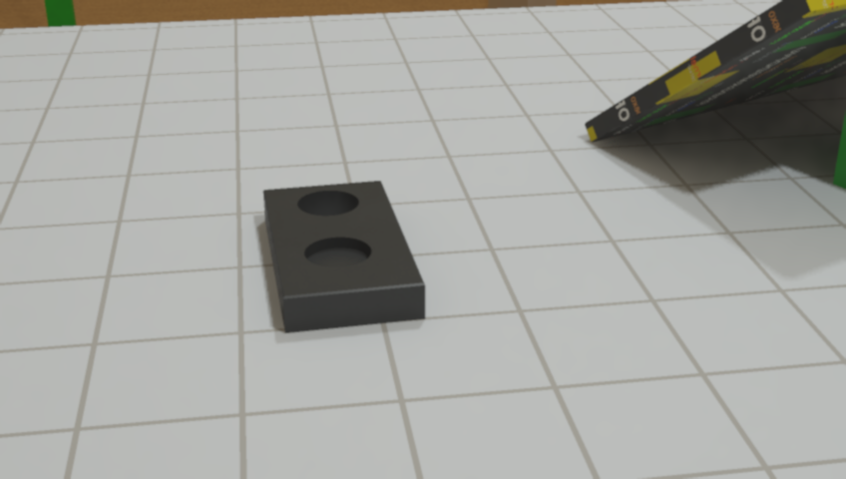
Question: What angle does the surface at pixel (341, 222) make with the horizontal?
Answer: 0°

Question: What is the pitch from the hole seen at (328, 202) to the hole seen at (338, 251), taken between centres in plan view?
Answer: 3.3 cm

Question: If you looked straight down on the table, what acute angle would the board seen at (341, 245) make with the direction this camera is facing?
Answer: 11°

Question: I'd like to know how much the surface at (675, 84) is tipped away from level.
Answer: 89°

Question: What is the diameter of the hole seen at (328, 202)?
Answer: 1.9 cm

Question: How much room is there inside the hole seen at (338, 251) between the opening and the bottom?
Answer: 0.3 cm

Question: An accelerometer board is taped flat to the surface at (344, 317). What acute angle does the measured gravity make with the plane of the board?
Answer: 0°

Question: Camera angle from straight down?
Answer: 64°

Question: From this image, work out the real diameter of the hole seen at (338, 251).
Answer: 1.9 cm

